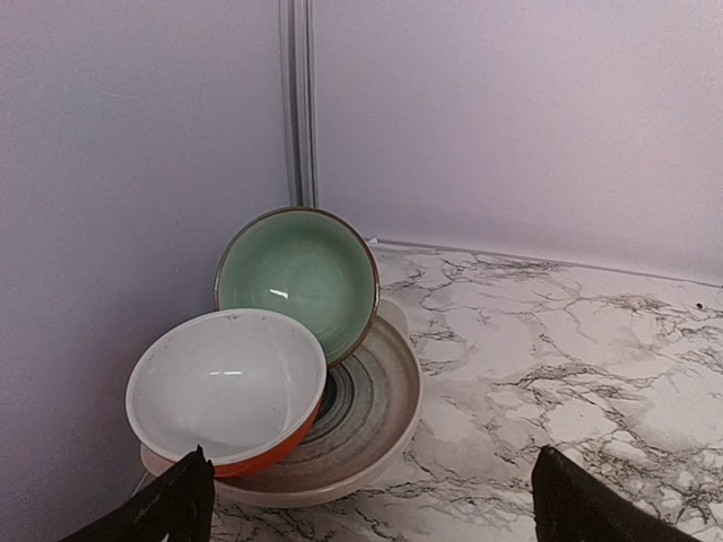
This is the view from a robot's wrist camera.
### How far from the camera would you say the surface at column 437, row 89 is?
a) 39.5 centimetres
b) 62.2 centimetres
a

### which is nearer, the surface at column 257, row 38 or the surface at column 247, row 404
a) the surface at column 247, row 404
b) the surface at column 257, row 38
a

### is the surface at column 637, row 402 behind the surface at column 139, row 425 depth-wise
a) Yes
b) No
a

